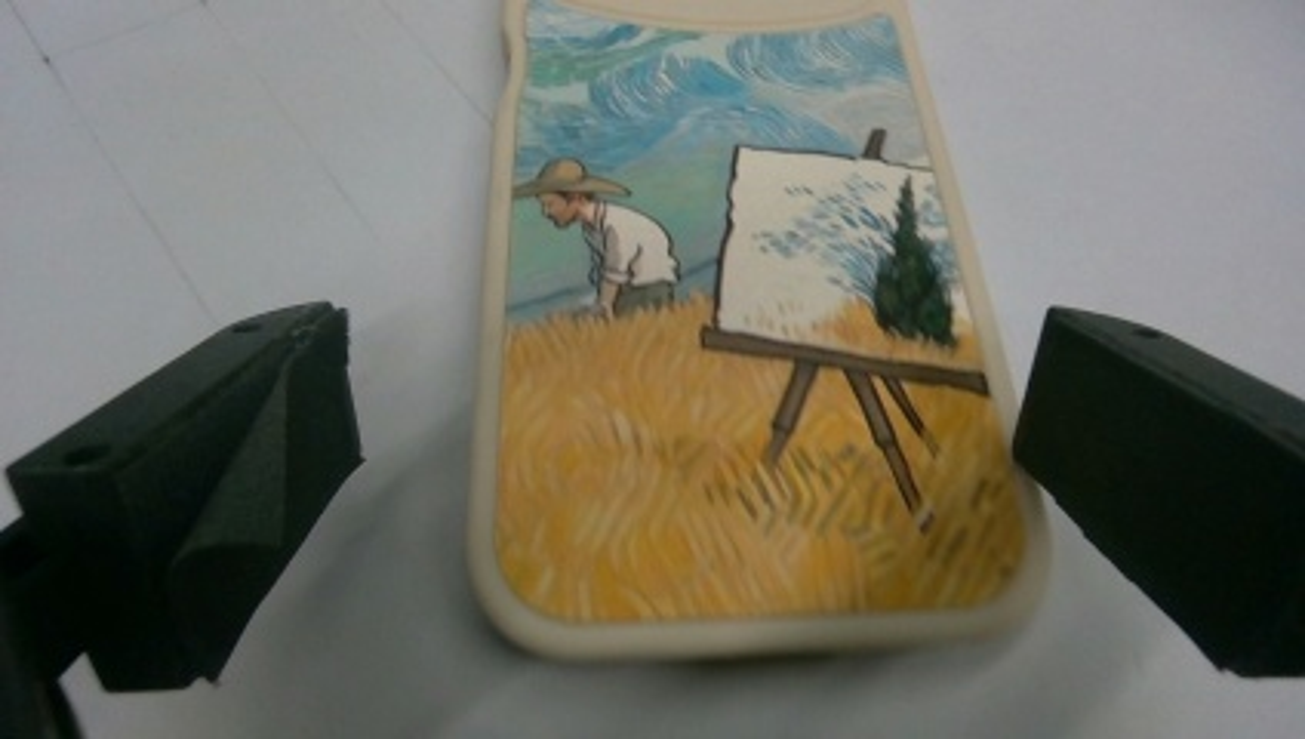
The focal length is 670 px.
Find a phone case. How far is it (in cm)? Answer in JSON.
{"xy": [755, 494], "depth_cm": 9.2}
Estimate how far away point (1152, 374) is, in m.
0.068
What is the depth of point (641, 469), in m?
0.093
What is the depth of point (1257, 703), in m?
0.097
